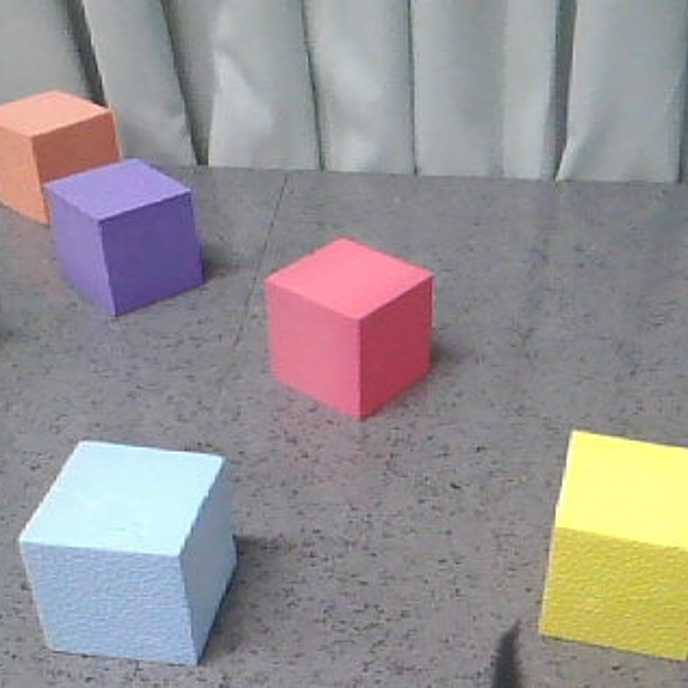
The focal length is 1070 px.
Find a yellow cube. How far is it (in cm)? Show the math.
Position in the image: (634, 541)
Edge pixels: (618, 647), (651, 443)
Apparent span = √((651 - 618)² + (647 - 443)²) = 207 px
Real span ≈ 8.3 cm
Depth = focal length · real span / apparent span = 1070 · 8.3 / 207 = 42.9 cm
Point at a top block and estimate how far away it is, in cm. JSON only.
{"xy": [46, 135], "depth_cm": 66.5}
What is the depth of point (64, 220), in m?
0.608
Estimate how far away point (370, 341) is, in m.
0.520
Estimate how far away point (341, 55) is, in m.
0.736
